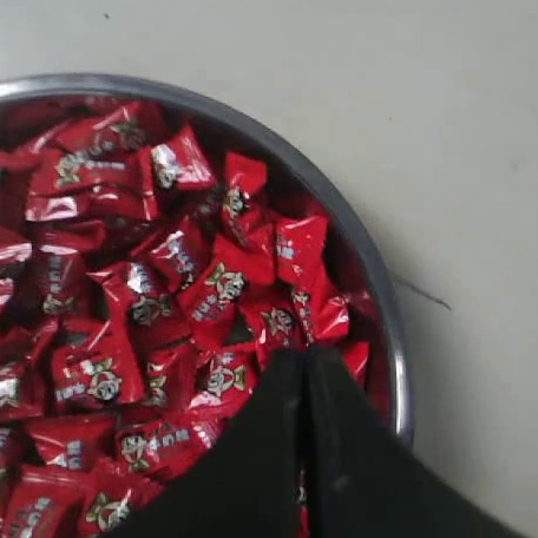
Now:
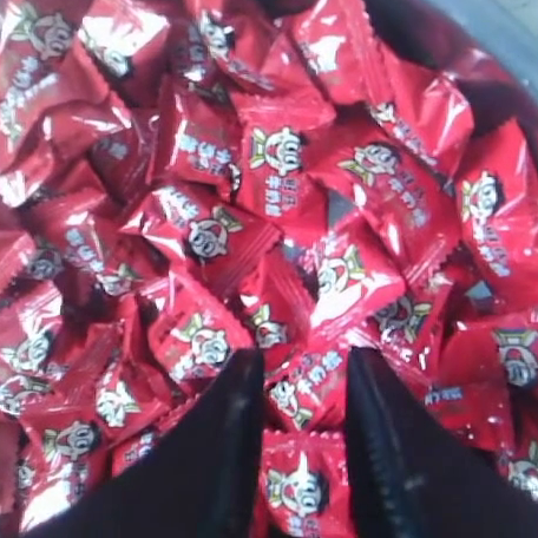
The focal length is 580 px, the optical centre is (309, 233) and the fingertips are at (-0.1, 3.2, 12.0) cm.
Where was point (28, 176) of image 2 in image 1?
[56, 208]
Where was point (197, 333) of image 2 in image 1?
[102, 372]
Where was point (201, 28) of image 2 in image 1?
[228, 193]
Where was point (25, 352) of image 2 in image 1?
out of view
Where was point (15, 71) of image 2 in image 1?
[96, 144]
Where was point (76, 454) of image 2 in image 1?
out of view
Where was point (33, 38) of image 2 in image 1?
[123, 135]
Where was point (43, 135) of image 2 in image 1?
[90, 192]
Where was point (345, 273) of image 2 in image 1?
[231, 381]
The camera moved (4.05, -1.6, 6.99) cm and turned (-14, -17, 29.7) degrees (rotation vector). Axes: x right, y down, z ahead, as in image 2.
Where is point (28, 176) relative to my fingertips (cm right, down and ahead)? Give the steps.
Match in image 1: (56, 208)
Lens distortion: small
With the camera's turn undone = (56, 208) rotated by (14, 17, -29.7) degrees = (218, 156)
Shift in x = 218 - 28 = 190 px
Pixels from centre = 218 - 309 = -91 px
Depth = (focal length × move right - pixels from centre × move ahead) / shift = (580 × 4.05 - (-91) × 6.99) / 190 = (2349 - (-636.09)) / 190 = 2985.09 / 190 = 15.7 cm
Right of the camera = (x - centre x) × depth / focal length = (28 - 309) × 15.7 / 580 = -7.6 cm
Down from the camera = (y - centre y) × depth / focal length = (176 - 233) × 15.7 / 580 = -1.5 cm
From the fingertips = (right, down, depth) - fingertips = (-7.6, -1.5, 15.7) - (-0.1, 3.2, 12.0) = (-7.5, -4.7, 3.7) cm
Would the fingertips close on that exact spot? no
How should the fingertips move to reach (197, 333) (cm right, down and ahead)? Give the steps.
Match in image 1: (102, 372)
Lens distortion: small
With the camera's turn undone = (102, 372) rotated by (14, 17, -29.7) degrees = (333, 265)
Shift in x = 333 - 197 = 136 px
Pixels from centre = 333 - 309 = 24 px
Depth = (focal length × move right - pixels from centre × move ahead) / shift = (580 × 4.05 - 24 × 6.99) / 136 = (2349 - 167.76) / 136 = 2181.24 / 136 = 16.0 cm
Right of the camera = (x - centre x) × depth / focal length = (197 - 309) × 16.0 / 580 = -3.1 cm
Down from the camera = (y - centre y) × depth / focal length = (333 - 233) × 16.0 / 580 = 2.8 cm
From the fingertips = (right, down, depth) - fingertips = (-3.1, 2.8, 16.0) - (-0.1, 3.2, 12.0) = (-3.0, -0.4, 4.0) cm
Would the fingertips close on that exact spot? no
